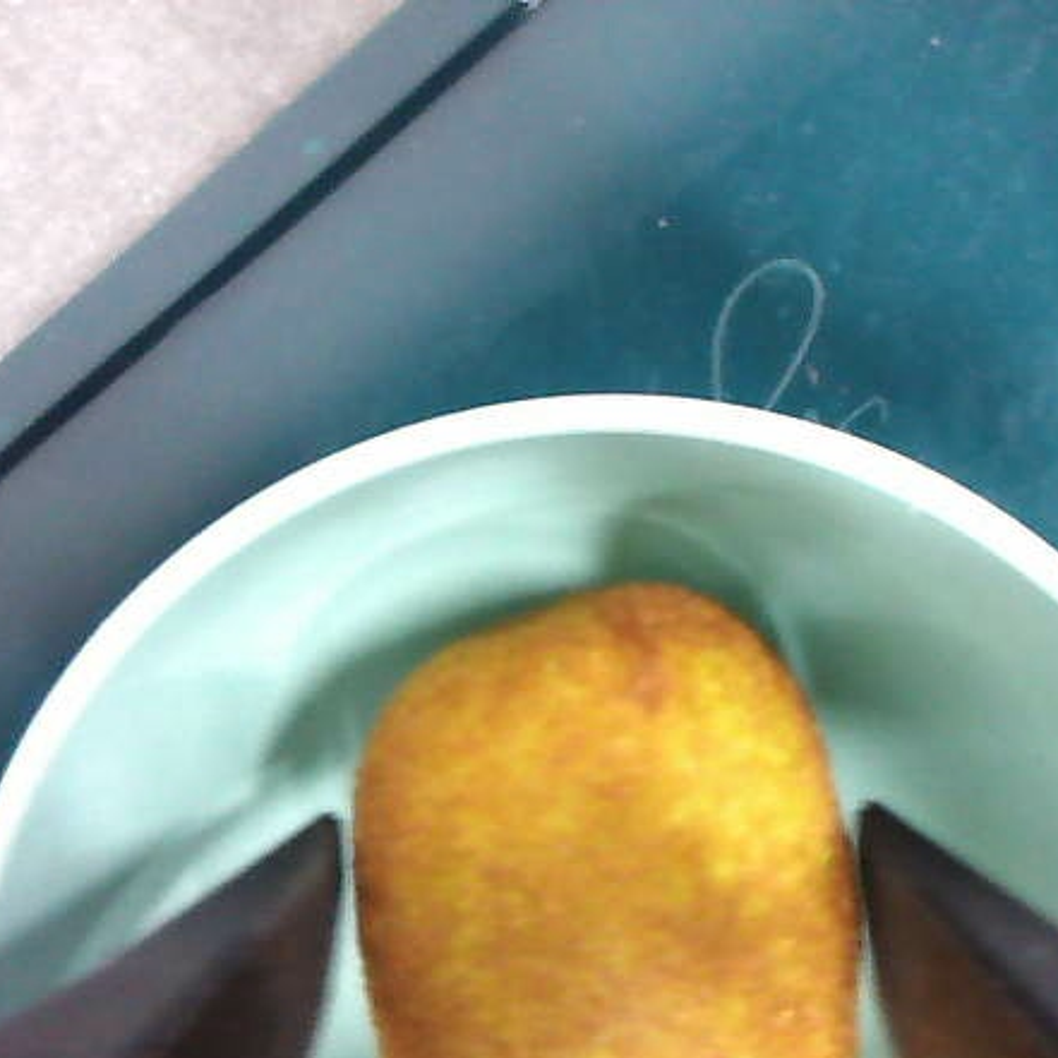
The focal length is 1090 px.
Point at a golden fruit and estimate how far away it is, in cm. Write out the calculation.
Position in the image: (610, 876)
Edges: (356, 867), (852, 867)
Apparent size = 852 - 356 = 496 px
Actual size: about 5.1 cm
Distance from the camera = focal length * actual size / apparent size = 1090 * 5.1 / 496 = 11.2 cm
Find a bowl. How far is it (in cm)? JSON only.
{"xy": [1018, 651], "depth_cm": 10.8}
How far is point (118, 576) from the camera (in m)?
0.16
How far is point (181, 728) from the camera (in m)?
0.12
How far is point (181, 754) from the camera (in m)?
0.12
